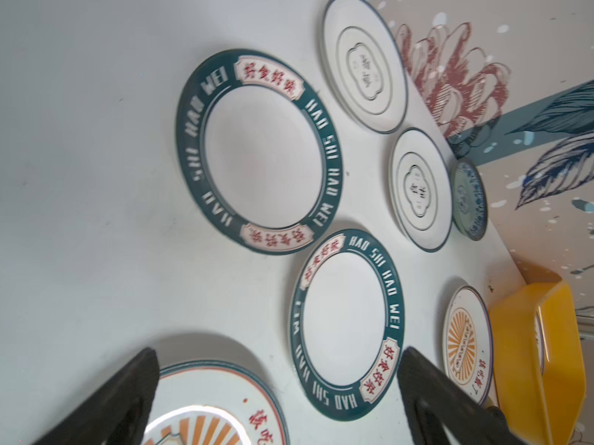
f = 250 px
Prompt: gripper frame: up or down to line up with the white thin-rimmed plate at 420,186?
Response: down

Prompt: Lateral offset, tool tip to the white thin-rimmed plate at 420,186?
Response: 0.235 meters to the right

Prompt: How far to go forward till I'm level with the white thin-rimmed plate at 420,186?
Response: 0.315 meters

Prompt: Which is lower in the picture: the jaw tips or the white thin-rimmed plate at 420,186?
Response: the jaw tips

